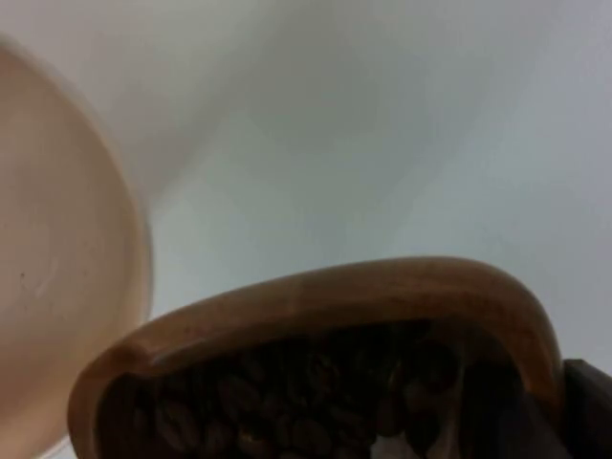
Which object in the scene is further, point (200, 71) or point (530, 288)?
point (530, 288)

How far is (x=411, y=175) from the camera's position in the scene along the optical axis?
0.327 meters

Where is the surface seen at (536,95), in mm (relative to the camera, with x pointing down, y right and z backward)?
(-86, 131, -333)

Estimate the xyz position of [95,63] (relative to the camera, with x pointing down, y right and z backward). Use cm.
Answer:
(-9.3, -10.6, -29.9)

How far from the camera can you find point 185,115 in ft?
1.006

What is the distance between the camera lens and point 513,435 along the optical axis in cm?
8.8

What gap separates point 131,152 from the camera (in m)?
0.304

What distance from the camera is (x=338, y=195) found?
0.321 m

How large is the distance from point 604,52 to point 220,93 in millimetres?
220

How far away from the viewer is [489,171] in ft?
1.092

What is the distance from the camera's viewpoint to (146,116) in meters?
0.304

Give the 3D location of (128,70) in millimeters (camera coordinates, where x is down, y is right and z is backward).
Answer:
(-90, -90, -301)

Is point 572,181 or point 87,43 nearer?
point 87,43

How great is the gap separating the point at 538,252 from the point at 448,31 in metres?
0.136

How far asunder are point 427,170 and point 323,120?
0.065 metres

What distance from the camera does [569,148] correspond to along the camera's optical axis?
33.9 cm

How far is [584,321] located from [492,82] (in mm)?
151

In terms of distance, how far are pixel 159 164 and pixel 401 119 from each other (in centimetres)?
13.4

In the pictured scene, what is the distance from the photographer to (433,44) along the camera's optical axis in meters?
0.323

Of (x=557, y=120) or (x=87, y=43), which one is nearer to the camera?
(x=87, y=43)

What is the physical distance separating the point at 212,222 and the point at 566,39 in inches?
8.83
